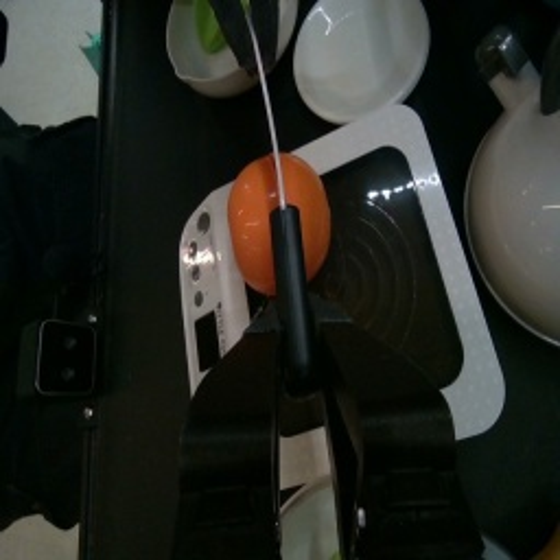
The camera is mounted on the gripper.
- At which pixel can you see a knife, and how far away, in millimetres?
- <287, 285>, 117mm
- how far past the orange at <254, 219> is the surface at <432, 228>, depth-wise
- Approx. 35mm.
